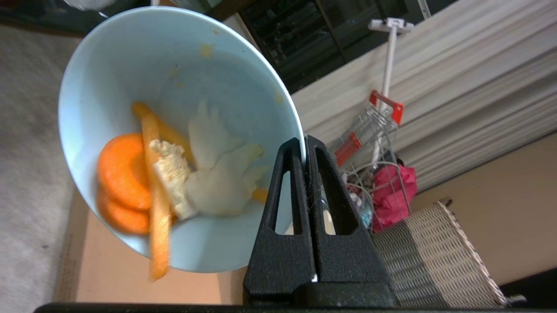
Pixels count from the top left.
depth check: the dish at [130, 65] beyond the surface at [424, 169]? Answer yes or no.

no

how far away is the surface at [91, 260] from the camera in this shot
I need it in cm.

It's about 59.3 cm away.

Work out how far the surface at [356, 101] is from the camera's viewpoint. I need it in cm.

Its depth is about 160.1 cm.

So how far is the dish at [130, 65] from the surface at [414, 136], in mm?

The distance is about 1728 mm.

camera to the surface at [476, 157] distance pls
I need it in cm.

I'd say 163.0 cm.

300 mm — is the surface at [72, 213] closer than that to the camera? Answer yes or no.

no

